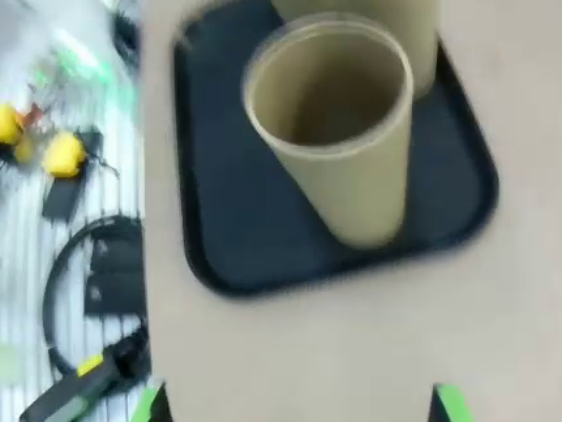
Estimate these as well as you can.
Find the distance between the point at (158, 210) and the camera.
I'd say 0.459 meters.
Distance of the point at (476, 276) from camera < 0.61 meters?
yes
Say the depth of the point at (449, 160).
The camera is 0.365 meters from the point at (449, 160).
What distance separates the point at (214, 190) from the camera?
Roughly 0.442 meters.
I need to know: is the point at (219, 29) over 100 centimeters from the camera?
no
